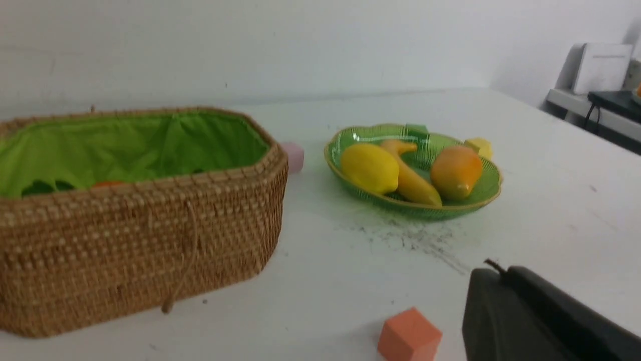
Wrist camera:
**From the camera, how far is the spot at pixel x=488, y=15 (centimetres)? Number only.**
101.2

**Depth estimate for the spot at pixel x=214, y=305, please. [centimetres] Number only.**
41.1

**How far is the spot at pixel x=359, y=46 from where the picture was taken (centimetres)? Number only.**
90.3

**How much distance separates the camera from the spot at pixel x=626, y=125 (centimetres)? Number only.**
107.4

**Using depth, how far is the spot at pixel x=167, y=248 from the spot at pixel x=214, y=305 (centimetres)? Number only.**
7.8

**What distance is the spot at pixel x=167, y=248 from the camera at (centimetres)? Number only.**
36.5

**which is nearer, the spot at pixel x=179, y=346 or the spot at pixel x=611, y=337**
spot at pixel x=611, y=337

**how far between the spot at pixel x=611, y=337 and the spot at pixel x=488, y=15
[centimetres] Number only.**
105.8

